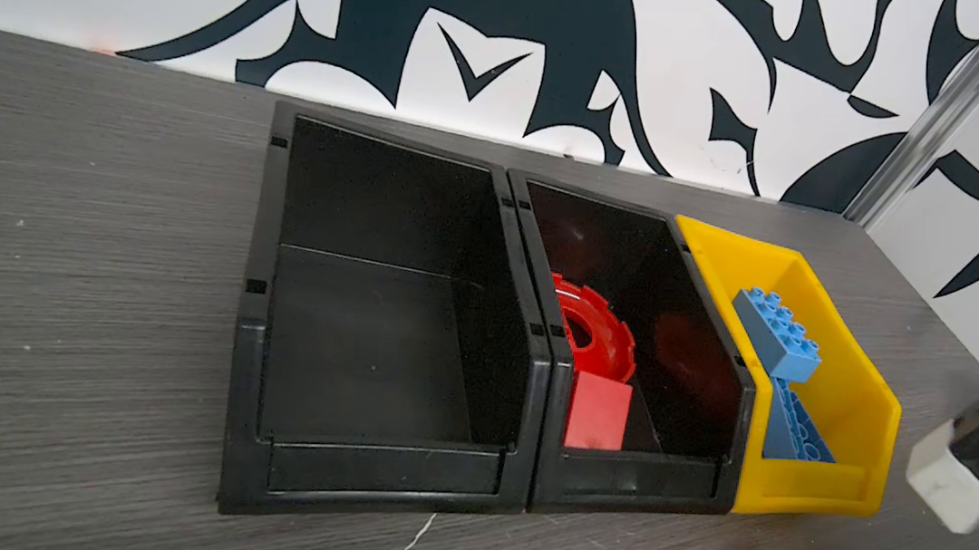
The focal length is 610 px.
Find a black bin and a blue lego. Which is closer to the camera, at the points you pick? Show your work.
Black bin: pixel (391, 353), depth ≈ 33.3 cm
Blue lego: pixel (789, 357), depth ≈ 37.6 cm
Compare the depths: 33.3 < 37.6
Answer: black bin
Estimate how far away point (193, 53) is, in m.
0.44
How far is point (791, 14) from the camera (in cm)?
61.6
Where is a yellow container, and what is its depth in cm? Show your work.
Location: (850, 402)
Edge pixels: (775, 245), (827, 512)
Size in the image = sqrt((827 - 775)^2 + (512 - 245)^2) = 272 px
Real size ≈ 18.3 cm
Distance = focal length * real size / size in the image = 610 * 18.3 / 272 = 41.0 cm
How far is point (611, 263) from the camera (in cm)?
41.4
